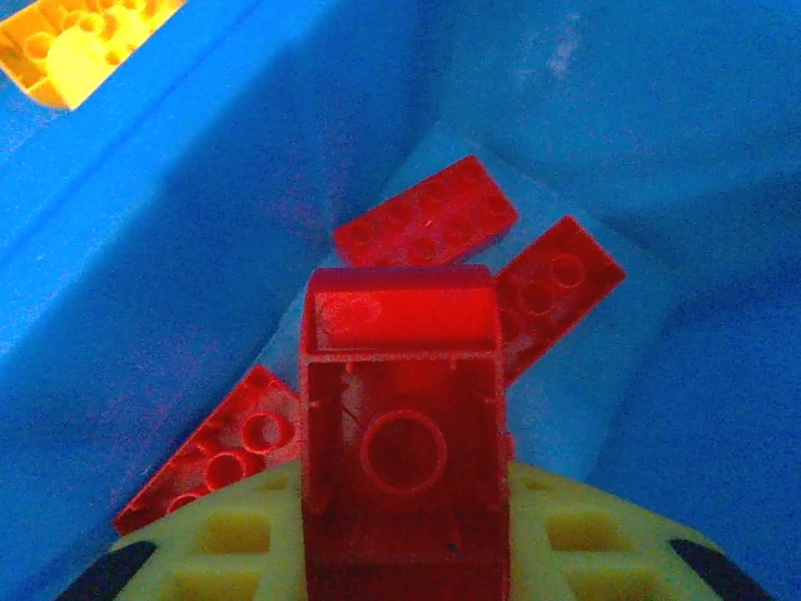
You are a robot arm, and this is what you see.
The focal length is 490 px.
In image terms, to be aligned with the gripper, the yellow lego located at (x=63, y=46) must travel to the right.
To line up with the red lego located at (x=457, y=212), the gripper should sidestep right.
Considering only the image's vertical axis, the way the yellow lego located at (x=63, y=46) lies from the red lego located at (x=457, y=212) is up.
